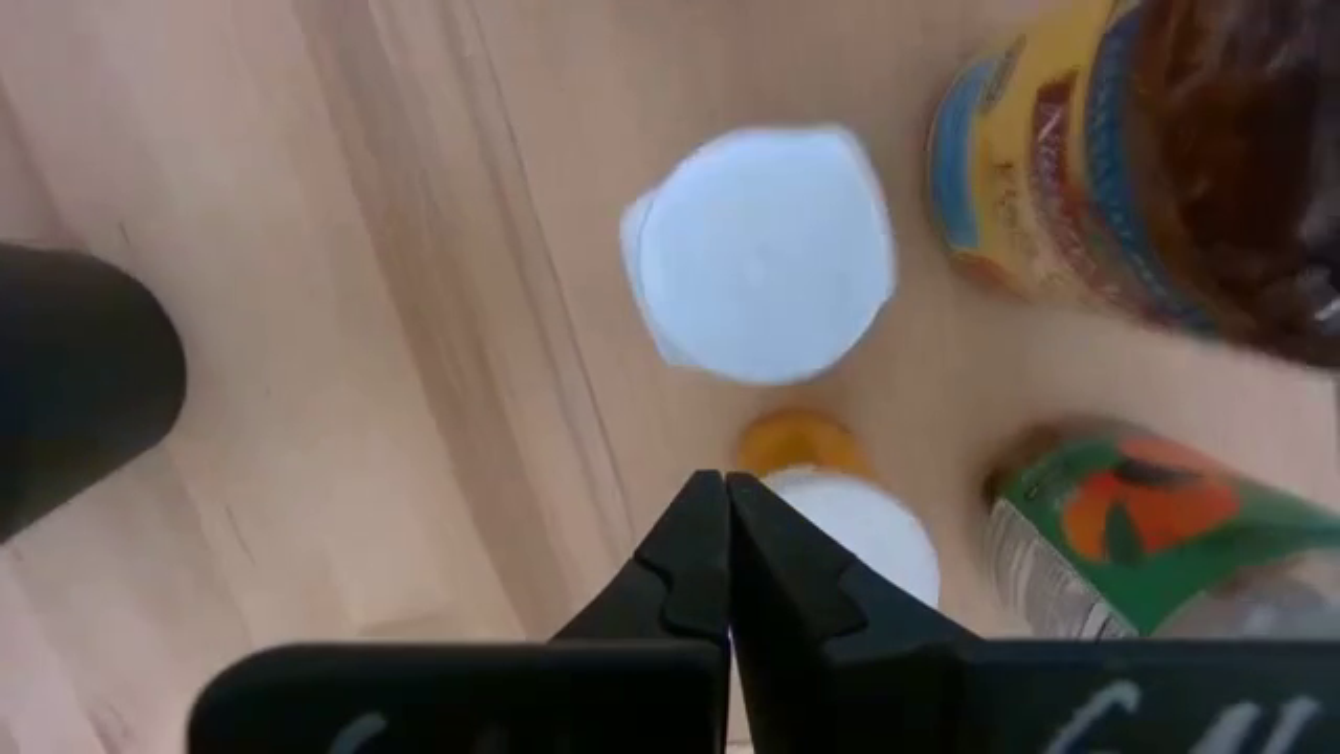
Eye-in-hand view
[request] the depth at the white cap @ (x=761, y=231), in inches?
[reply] 4.1in
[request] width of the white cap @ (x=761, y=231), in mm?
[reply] 41mm
